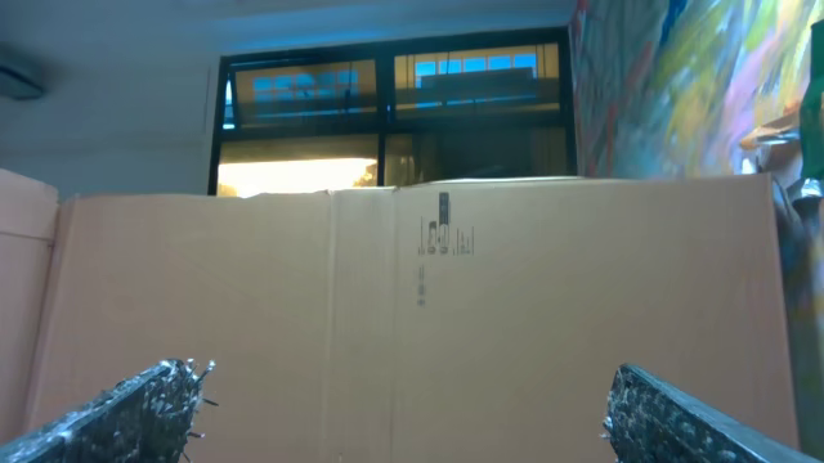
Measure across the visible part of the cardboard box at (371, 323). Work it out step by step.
Real size ≈ 151.5 cm
Opposite edges: (41, 329), (782, 317)
Apparent size = √((782 − 41)² + (329 − 317)²) = 741 px
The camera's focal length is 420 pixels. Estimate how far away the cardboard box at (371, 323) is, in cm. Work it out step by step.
Distance = focal length × real size ÷ apparent size = 420 × 151.5 ÷ 741 = 85.9 cm
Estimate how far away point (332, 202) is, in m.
0.884
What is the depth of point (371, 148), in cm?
279.2
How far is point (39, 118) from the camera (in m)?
3.295
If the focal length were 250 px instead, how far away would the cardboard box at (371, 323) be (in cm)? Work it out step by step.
Distance = focal length × real size ÷ apparent size = 250 × 151.5 ÷ 741 = 51.1 cm
